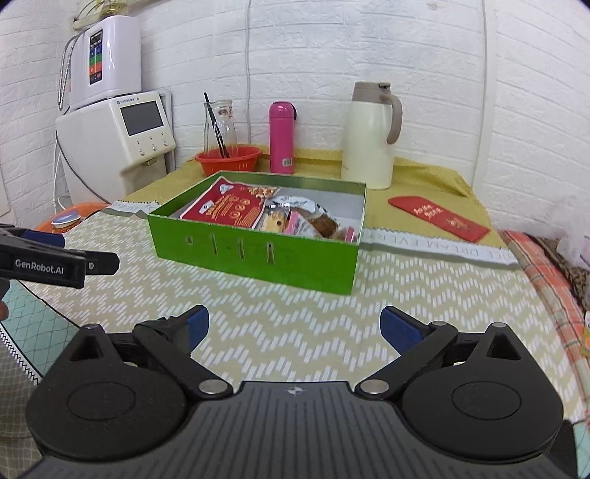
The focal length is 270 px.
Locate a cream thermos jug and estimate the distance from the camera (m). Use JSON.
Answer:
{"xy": [369, 136], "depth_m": 0.580}

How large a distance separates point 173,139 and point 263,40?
1.440 feet

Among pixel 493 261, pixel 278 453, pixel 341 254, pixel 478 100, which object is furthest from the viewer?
pixel 478 100

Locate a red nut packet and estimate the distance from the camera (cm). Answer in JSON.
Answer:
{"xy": [229, 206], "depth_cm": 37.9}

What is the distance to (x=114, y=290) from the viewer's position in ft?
0.980

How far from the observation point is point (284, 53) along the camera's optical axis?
0.633 metres

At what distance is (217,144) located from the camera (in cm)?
66.2

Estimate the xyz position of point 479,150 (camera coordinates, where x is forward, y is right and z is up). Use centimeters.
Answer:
(60.0, 50.0, 24.4)

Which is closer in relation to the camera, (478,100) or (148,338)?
(148,338)

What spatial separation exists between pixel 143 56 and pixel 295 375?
1.077 meters

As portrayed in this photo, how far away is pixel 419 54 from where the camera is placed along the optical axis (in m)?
0.539

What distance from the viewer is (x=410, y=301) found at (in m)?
0.292

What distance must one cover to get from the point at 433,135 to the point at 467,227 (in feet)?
1.027

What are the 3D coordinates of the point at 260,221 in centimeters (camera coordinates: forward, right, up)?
(35.8, -4.7, 2.3)

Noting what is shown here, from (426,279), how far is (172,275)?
1.081 feet

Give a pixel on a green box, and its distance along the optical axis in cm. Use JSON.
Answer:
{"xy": [258, 258], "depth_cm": 31.1}

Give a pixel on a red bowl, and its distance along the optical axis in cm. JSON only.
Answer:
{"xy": [230, 162], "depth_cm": 64.1}

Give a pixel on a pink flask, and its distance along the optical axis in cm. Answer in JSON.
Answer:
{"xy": [282, 138], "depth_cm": 67.2}

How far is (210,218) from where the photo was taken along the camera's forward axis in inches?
14.39

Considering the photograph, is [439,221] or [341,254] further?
[439,221]

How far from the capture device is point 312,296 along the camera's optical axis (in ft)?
1.002

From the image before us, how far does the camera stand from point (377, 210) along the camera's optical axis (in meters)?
0.521

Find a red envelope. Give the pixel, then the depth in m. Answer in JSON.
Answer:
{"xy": [439, 217], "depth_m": 0.490}
